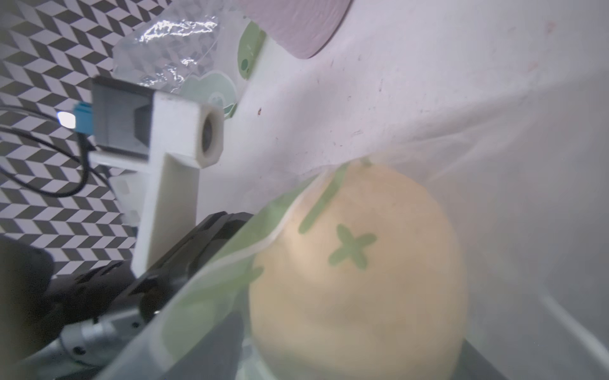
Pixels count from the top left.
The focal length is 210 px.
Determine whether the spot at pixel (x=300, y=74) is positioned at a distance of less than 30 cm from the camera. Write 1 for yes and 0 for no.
1
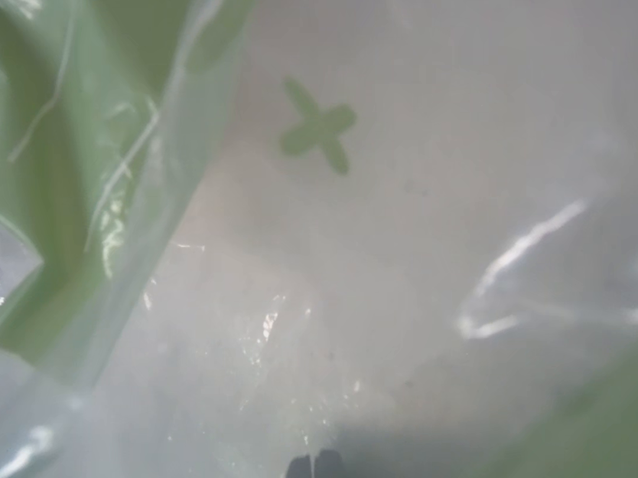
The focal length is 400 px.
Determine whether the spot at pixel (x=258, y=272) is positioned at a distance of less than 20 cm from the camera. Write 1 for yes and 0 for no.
1
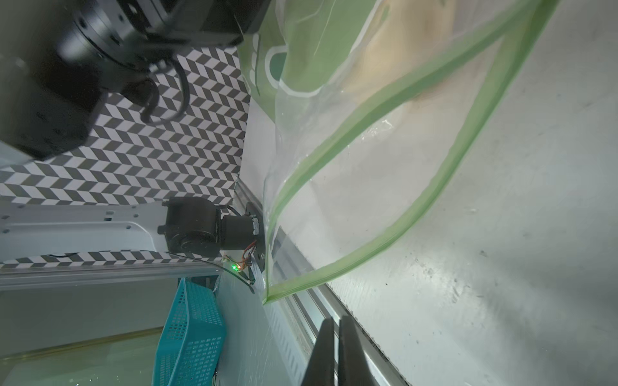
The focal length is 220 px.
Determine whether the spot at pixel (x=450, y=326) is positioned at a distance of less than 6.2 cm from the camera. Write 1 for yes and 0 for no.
0
